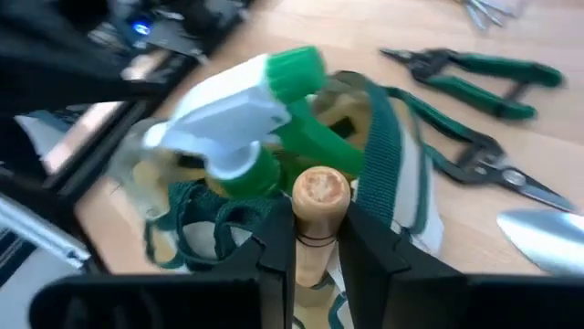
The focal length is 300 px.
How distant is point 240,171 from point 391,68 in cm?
25.7

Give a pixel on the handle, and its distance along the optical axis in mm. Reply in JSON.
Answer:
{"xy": [318, 215], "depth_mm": 84}

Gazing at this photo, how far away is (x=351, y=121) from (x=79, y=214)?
437 mm

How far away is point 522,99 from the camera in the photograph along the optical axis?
248 millimetres

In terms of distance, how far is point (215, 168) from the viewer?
130 mm

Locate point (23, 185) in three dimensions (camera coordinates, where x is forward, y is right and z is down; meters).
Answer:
(0.388, -0.352, 0.031)

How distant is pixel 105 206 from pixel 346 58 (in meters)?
0.376

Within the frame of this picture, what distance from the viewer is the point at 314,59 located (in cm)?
11.1

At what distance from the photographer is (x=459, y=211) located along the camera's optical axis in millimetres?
226

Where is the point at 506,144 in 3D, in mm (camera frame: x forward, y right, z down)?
(236, 174, -14)

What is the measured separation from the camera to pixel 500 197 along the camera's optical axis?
0.219 m

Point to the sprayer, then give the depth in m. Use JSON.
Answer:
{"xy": [246, 128], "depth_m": 0.120}

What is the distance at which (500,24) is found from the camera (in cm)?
29.3

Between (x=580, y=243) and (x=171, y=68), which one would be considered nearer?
(x=580, y=243)

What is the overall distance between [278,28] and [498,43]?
288 mm

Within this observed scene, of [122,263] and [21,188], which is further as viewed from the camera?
[21,188]

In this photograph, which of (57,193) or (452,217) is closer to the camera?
(452,217)

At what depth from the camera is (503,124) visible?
0.245m

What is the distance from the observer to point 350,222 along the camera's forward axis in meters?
0.085
